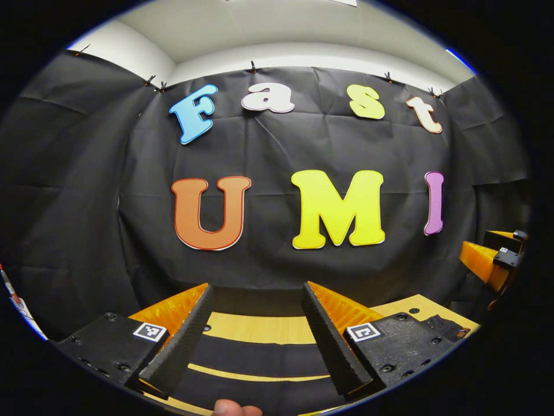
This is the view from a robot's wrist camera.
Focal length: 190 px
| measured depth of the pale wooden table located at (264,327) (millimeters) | 514 |
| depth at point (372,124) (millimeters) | 607 |
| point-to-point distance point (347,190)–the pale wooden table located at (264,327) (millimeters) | 606 |
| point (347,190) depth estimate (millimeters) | 582 |
